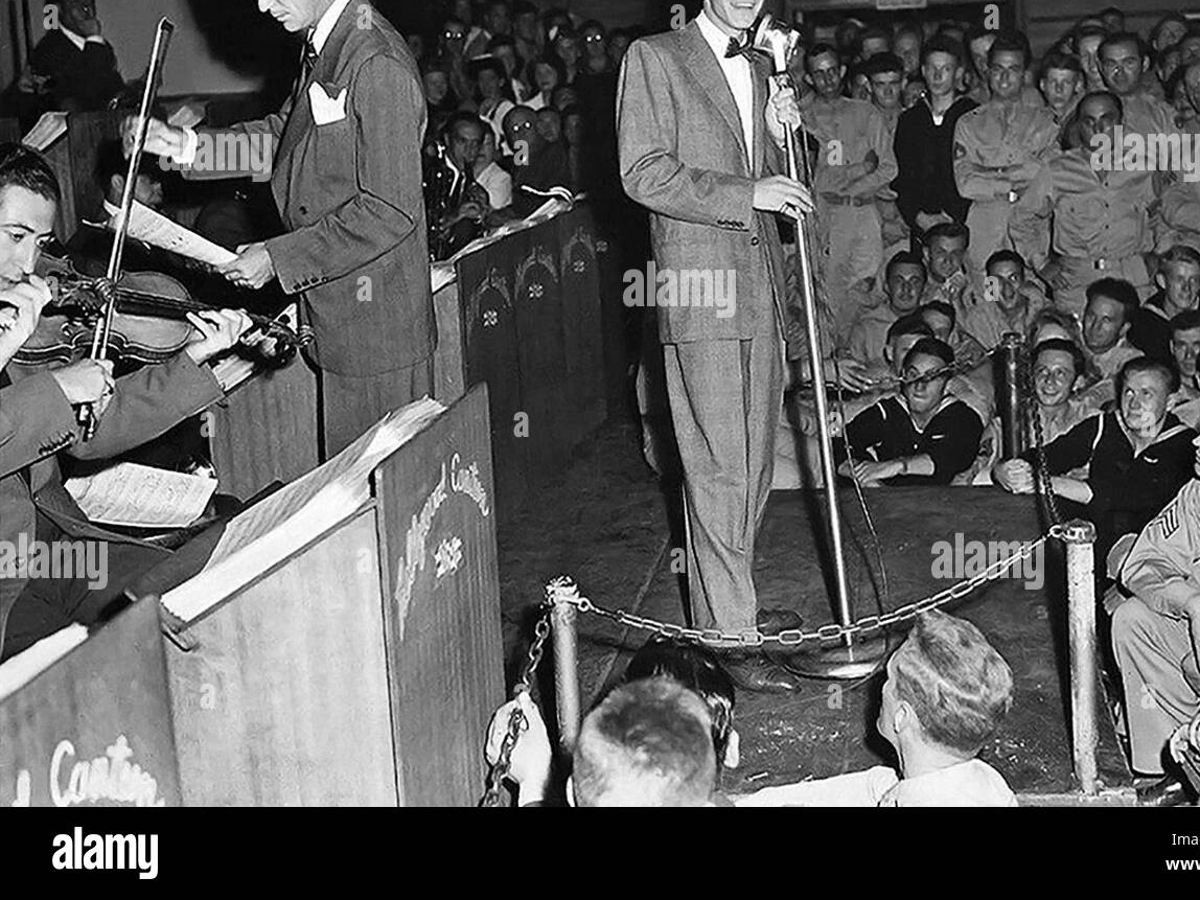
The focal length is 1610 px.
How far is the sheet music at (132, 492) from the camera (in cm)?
365.4
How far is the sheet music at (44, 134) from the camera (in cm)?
621.7
